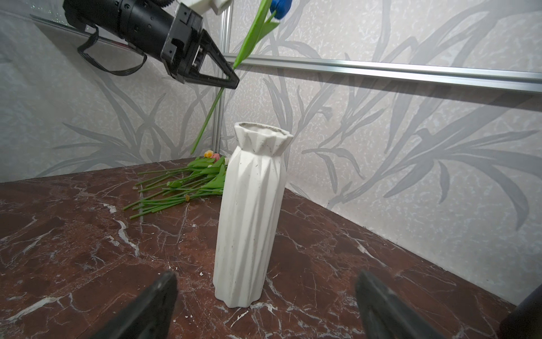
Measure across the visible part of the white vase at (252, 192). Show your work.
Actual size ≈ 24.7 cm
Edges: (234, 307), (264, 124)
Apparent size = √((264 - 234)² + (307 - 124)²) = 185 px
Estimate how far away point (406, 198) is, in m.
0.511
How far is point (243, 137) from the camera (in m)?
0.208
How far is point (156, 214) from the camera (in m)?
0.433
